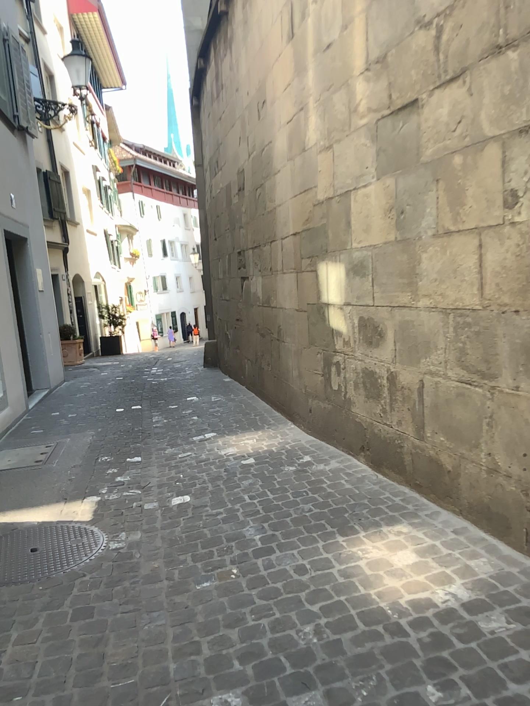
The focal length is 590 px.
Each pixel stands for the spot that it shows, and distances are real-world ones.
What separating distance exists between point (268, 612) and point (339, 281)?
2211 mm

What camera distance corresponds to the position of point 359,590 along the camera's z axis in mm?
2322

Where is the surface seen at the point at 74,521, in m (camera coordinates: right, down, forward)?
(-1.09, 0.97, 3.36)

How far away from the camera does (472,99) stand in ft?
8.18

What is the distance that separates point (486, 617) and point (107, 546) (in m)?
1.84

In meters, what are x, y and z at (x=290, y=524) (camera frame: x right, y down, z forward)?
(0.12, 0.88, 3.00)

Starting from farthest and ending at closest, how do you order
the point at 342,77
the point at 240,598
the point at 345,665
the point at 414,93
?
the point at 342,77
the point at 414,93
the point at 240,598
the point at 345,665

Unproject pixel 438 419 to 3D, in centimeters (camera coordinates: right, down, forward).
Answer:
(87, 34, 296)

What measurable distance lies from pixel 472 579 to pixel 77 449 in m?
3.48

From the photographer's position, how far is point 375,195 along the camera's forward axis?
332 centimetres

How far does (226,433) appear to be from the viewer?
4.95 meters

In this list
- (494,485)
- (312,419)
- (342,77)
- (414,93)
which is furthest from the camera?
(312,419)

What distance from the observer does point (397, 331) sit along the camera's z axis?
326 centimetres

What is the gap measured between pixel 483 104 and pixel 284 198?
2.43 meters

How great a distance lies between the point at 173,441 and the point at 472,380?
285cm

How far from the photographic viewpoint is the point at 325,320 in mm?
4121

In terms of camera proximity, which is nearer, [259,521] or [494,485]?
[494,485]

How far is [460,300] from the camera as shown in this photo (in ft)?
8.85

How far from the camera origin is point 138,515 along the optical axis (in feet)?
11.1

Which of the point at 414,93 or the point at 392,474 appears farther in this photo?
the point at 392,474

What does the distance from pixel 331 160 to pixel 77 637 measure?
3034 millimetres

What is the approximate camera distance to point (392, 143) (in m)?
3.11

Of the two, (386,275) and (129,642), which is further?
(386,275)
